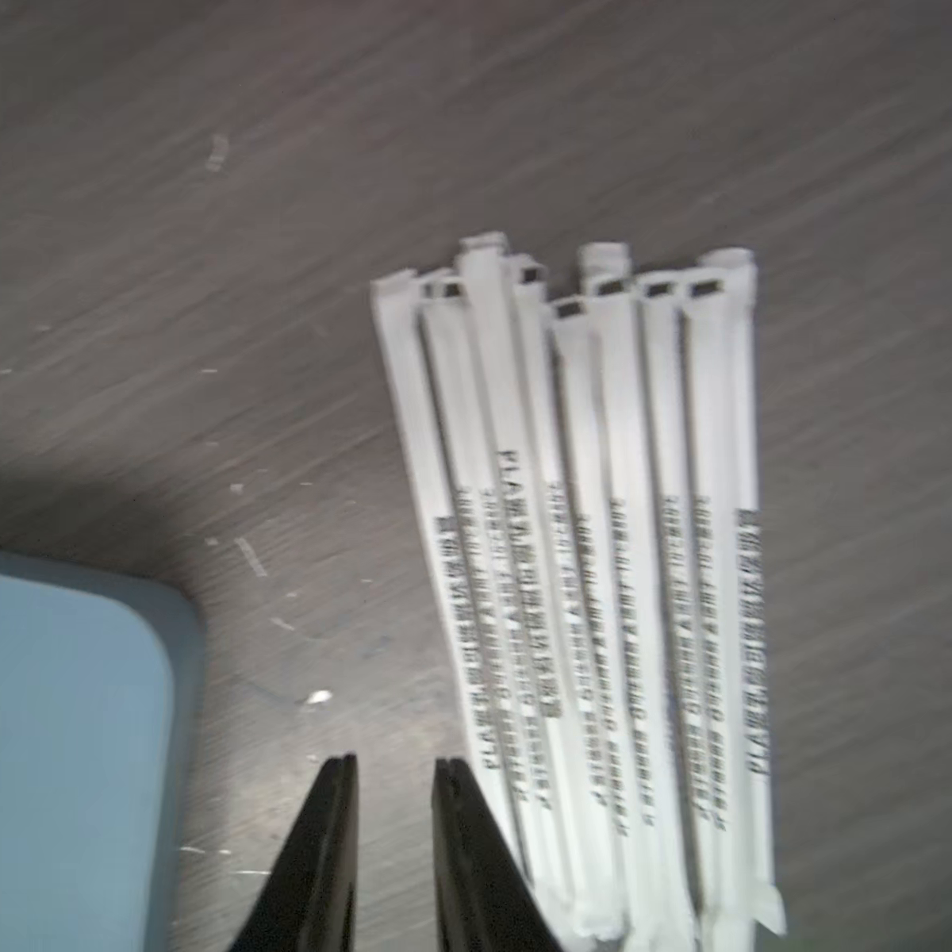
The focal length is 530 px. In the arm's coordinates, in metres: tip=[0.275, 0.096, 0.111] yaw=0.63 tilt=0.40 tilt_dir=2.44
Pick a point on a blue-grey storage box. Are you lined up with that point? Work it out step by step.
Blue-grey storage box: at (33, 666)
Going straight down, the gripper lands at: (442, 604)
Offset right in the picture ≈ -0.158 m
Offset up in the picture ≈ -0.026 m
Picture right, in the arm's axes = (cos(yaw), sin(yaw)) = (cos(0.63), sin(0.63)) = (0.808, 0.589)
Picture up, in the arm's axes = (-sin(yaw), cos(yaw)) = (-0.589, 0.808)
Move = offset right × picture right + offset up × picture up = -0.158 × (0.808, 0.589) + (-0.026) × (-0.589, 0.808) = (-0.112, -0.114) m
New position = tip + move = (0.275, 0.096) + (-0.112, -0.114) = (0.163, -0.018) m
Length of the move = √((-0.112)² + (-0.114)²) = 0.160 m
Lined up (within 0.02 m)? 0.160 ≥ 0.02, so no
